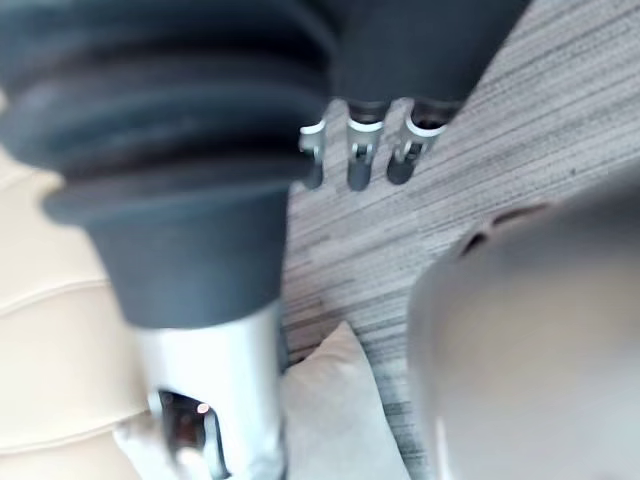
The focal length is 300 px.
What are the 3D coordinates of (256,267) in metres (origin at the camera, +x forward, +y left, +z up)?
(0.056, 0.010, -0.003)

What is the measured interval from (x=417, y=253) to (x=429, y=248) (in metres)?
0.021

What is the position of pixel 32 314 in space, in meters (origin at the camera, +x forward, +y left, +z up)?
(0.382, 0.357, -0.082)

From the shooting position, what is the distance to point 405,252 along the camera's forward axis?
54.0 centimetres

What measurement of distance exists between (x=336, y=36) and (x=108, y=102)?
3.7 centimetres

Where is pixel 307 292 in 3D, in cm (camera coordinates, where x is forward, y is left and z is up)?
(62.0, 0.9, -8.6)

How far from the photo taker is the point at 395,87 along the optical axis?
71 millimetres

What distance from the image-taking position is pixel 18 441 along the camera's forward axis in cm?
36.1

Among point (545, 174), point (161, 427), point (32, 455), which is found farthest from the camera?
point (545, 174)

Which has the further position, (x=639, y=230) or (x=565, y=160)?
(x=565, y=160)

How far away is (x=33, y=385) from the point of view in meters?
0.365

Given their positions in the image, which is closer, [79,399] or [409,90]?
[409,90]

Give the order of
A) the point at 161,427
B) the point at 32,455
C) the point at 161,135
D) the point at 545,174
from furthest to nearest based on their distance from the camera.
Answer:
the point at 545,174, the point at 32,455, the point at 161,427, the point at 161,135

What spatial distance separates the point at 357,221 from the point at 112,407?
469 millimetres

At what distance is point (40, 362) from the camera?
0.368 meters

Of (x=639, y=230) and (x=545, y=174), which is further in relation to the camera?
(x=545, y=174)

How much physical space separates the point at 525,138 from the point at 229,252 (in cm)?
57.8

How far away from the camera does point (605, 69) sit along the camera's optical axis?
17.21 inches

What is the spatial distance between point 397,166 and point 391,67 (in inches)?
4.29

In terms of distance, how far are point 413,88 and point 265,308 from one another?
61mm

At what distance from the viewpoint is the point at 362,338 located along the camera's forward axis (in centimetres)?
56.0

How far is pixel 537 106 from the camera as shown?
47.3cm

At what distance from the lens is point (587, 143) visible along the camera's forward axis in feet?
1.447
